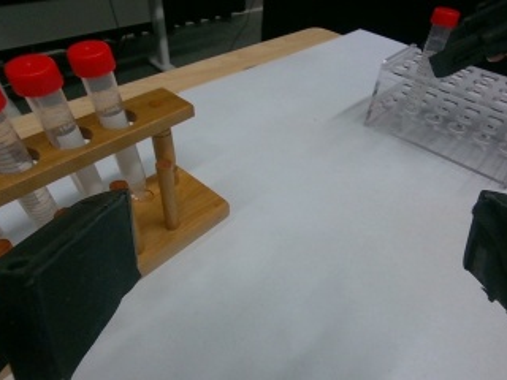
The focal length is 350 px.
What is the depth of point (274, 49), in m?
0.58
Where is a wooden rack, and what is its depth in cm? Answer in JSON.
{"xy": [159, 110], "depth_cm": 22.3}
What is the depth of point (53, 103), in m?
0.17
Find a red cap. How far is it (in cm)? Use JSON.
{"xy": [30, 70], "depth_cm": 15.4}
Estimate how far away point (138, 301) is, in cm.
21.5
